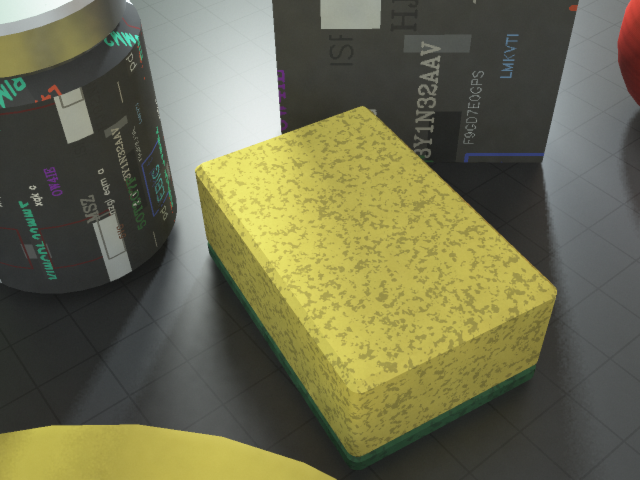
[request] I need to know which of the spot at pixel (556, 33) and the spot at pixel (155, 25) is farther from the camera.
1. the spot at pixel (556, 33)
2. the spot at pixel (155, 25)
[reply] 2. the spot at pixel (155, 25)
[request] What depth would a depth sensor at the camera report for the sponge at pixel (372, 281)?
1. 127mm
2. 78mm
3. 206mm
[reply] 3. 206mm
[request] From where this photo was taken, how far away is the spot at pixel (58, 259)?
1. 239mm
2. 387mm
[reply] 1. 239mm
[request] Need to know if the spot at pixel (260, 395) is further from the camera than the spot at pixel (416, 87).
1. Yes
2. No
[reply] 2. No
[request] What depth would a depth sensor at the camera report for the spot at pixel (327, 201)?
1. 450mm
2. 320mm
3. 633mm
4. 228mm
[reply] 4. 228mm
